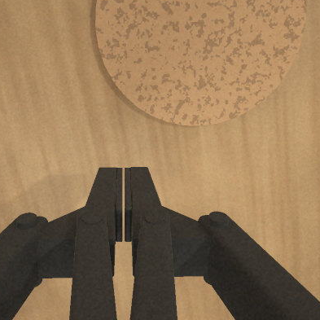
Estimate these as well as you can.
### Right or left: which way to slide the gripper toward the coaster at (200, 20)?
right

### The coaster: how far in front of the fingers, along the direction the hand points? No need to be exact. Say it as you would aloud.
four centimetres

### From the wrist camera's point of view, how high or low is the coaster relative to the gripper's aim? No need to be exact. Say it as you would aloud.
up: five centimetres

